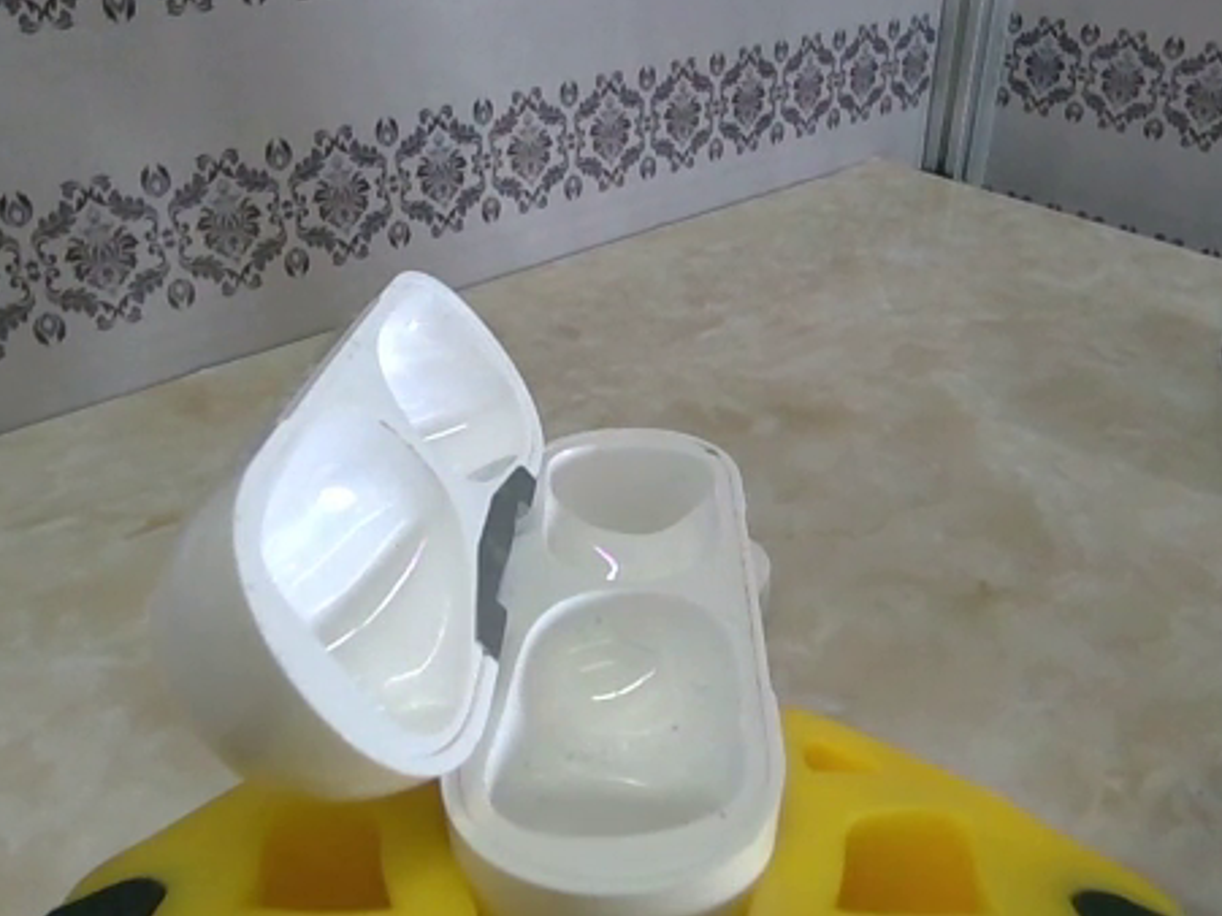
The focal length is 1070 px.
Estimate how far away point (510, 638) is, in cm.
8.2
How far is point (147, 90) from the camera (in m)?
0.47
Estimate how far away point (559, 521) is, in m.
0.10
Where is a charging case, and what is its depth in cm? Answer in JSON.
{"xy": [619, 727], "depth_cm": 7.6}
